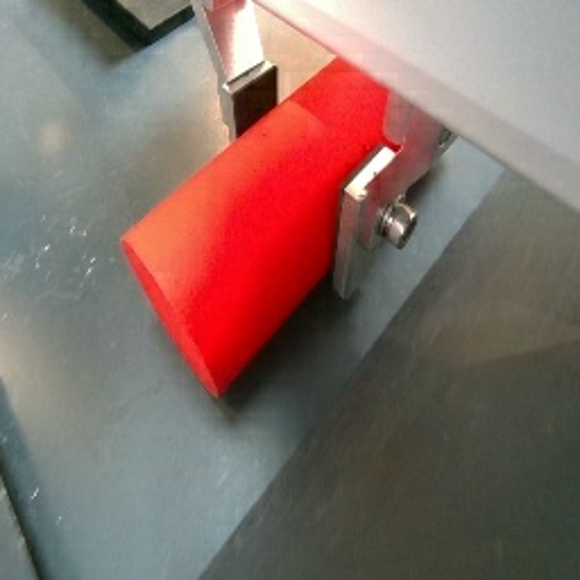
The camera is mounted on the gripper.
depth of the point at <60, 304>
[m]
The depth is 0.150 meters.
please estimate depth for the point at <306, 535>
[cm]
Somewhere near 8.8 centimeters.
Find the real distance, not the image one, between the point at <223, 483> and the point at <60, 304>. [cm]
I'd say 9.3 centimeters.
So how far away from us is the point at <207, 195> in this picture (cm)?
Somewhere near 12.0 centimeters.
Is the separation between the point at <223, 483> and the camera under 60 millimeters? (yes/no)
No
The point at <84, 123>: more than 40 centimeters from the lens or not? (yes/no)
No
